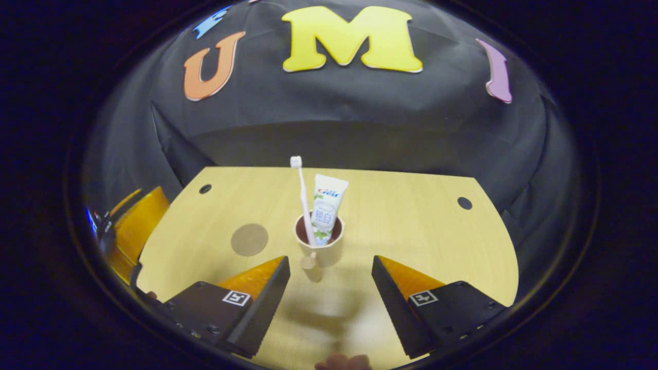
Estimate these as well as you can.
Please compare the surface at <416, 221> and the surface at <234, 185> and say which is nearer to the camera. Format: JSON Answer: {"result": "surface at <416, 221>"}
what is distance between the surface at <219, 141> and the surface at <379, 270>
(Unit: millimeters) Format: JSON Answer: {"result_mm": 644}
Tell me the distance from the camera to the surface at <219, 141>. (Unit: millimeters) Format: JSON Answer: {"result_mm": 491}
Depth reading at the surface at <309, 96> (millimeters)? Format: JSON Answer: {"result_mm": 355}
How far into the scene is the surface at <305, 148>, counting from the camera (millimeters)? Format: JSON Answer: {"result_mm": 480}
